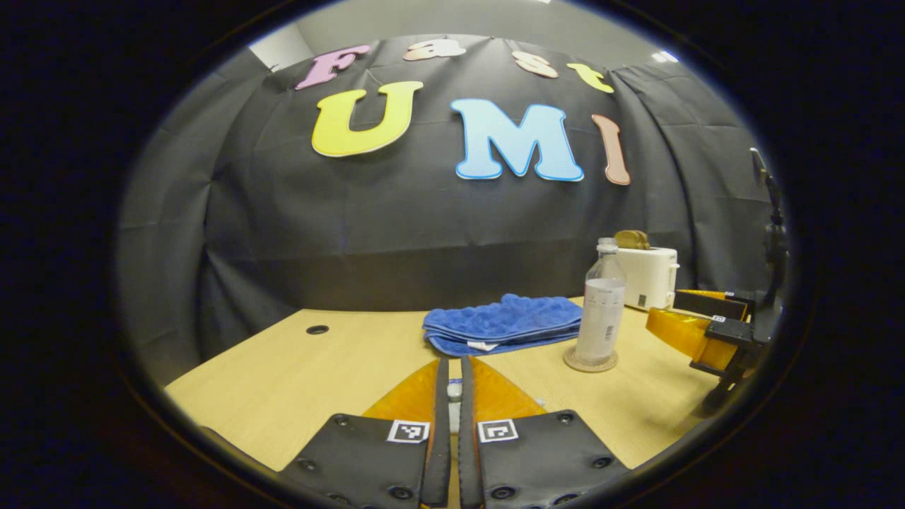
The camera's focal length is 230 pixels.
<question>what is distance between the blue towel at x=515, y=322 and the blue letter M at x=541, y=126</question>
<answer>They're about 64.4 cm apart.</answer>
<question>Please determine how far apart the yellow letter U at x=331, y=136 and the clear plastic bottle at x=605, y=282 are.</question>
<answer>My estimate is 74.1 cm.</answer>
